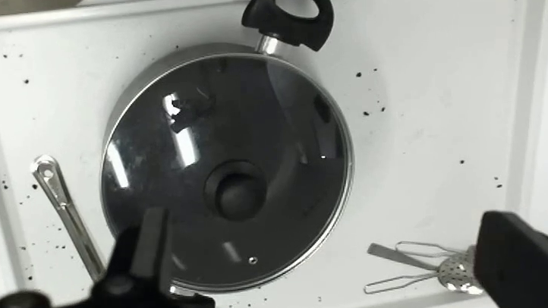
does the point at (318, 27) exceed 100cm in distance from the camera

nope

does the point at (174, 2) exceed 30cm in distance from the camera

yep

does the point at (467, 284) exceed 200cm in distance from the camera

nope

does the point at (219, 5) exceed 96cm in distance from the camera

nope

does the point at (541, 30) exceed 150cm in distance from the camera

nope

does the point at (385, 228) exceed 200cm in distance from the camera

nope

